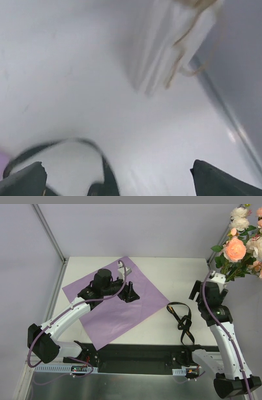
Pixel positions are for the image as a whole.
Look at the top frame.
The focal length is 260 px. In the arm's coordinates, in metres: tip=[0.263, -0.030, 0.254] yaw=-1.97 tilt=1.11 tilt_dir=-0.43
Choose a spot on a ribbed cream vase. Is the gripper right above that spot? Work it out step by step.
Ribbed cream vase: pixel (172, 36)
Where the gripper would land: (111, 183)
Gap right in the image ≈ 0.060 m
Gap up in the image ≈ 0.145 m
Image right, in the arm's axes = (cos(yaw), sin(yaw)) = (cos(-1.97), sin(-1.97)) = (-0.389, -0.921)
Image up, in the arm's axes = (-sin(yaw), cos(yaw)) = (0.921, -0.389)
Move = gap right × image right + gap up × image up = 0.060 × (-0.389, -0.921) + 0.145 × (0.921, -0.389) = (0.110, -0.112) m
Goal = tip + move = (0.263, -0.030) + (0.110, -0.112) = (0.373, -0.142) m
Distance to move = √(0.110² + (-0.112)²) = 0.157 m
Lined up (within 0.02 m)? 0.157 ≥ 0.02, so no
